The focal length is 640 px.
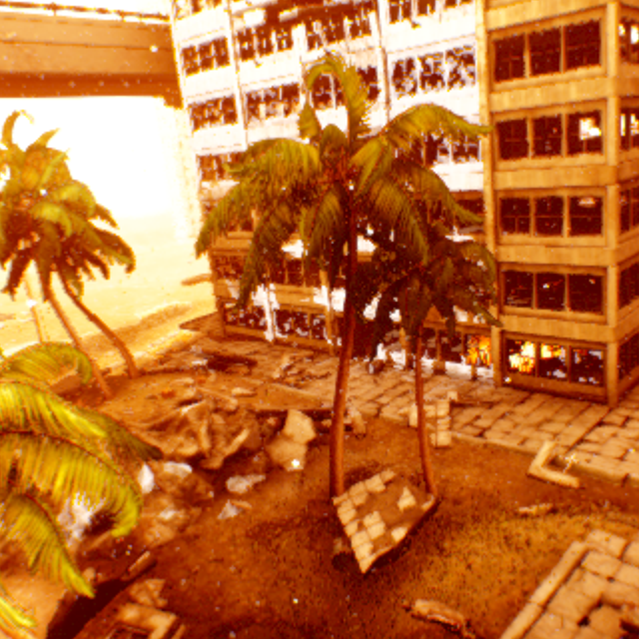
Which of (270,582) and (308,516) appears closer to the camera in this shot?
(270,582)

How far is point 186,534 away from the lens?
19.2 meters

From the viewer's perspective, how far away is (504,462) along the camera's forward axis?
21.6 metres

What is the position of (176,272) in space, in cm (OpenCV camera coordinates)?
(-1638, -548, 7603)

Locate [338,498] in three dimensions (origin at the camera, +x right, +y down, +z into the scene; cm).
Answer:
(66, 556, 1990)

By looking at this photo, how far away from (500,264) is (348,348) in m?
10.8

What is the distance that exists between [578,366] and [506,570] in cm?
1421

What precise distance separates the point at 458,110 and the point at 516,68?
1279 cm

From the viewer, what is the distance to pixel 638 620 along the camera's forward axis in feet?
40.0

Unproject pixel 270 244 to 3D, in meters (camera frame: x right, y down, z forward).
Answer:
(-1.20, -1.93, 16.63)

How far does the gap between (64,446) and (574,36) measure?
2869cm

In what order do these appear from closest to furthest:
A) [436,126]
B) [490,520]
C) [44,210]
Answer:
[436,126] → [490,520] → [44,210]

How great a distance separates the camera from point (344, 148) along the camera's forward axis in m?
16.2

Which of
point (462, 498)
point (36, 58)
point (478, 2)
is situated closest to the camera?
point (462, 498)

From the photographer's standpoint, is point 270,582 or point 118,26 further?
point 118,26

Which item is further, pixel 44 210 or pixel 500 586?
pixel 44 210

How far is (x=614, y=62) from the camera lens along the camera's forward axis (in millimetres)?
21221

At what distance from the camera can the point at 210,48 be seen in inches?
1535

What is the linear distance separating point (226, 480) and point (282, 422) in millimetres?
4604

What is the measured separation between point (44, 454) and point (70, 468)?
0.44 metres

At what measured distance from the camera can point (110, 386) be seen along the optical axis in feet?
116

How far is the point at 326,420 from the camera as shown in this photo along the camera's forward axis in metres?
25.6

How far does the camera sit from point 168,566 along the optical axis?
18.0 metres
